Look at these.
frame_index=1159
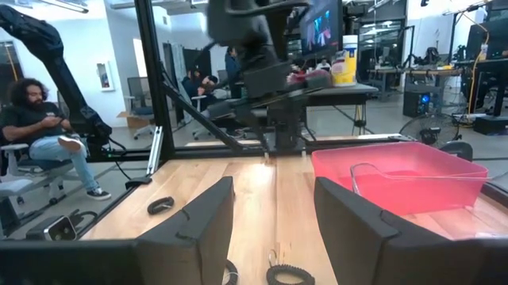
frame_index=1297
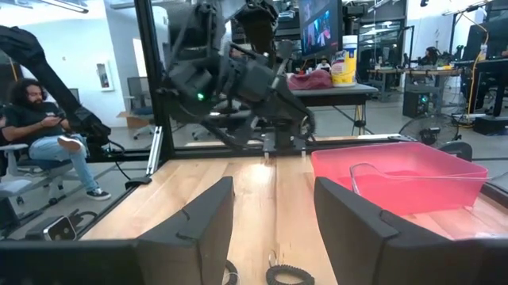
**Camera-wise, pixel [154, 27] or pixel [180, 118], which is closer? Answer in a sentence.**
The nearer one is pixel [180, 118].

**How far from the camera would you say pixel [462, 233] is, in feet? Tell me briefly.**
1.2 feet from the camera.

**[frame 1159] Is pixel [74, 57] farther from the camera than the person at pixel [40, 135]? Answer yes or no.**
Yes

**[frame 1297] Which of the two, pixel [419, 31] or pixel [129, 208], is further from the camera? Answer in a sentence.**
Pixel [419, 31] is the more distant one.

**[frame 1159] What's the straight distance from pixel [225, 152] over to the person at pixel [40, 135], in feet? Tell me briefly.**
approx 7.3 feet

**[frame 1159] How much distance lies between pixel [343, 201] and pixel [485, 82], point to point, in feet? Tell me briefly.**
roughly 15.9 feet

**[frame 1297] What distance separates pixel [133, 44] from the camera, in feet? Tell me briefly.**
Estimated at 15.9 feet.

